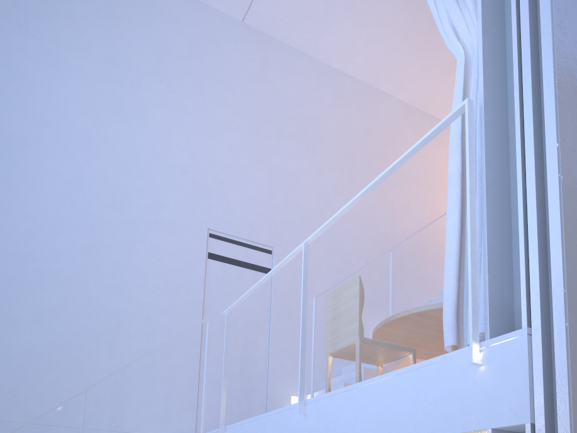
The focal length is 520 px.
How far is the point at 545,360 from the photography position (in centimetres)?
83

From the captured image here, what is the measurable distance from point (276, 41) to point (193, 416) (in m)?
2.26

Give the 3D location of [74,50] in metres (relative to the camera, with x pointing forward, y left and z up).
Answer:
(2.91, 1.00, 0.71)

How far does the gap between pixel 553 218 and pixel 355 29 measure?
110 inches

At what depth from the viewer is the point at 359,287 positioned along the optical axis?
1661 mm

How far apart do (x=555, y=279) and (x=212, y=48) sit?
2767 mm

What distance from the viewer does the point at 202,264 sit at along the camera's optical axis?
272cm

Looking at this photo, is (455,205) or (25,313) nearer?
(455,205)

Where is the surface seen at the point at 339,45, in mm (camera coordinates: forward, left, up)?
(3630, -296, 911)

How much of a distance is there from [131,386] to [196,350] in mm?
370

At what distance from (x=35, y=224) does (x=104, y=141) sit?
1.80ft

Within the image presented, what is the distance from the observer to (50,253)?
7.84 feet

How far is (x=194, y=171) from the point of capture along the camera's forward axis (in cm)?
294

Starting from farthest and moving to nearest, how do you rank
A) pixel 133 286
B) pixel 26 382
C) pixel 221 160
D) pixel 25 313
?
pixel 221 160, pixel 133 286, pixel 25 313, pixel 26 382

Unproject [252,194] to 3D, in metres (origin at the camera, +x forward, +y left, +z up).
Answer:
(3.05, 0.20, 0.10)

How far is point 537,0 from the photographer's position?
1182 millimetres

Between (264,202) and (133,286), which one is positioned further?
(264,202)

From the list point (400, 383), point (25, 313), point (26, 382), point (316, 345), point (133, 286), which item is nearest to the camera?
point (400, 383)

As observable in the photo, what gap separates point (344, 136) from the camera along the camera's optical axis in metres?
3.57

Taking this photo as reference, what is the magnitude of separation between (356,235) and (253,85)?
98 centimetres

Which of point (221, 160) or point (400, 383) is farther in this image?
point (221, 160)

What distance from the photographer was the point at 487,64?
1235mm

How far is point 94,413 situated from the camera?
213 centimetres
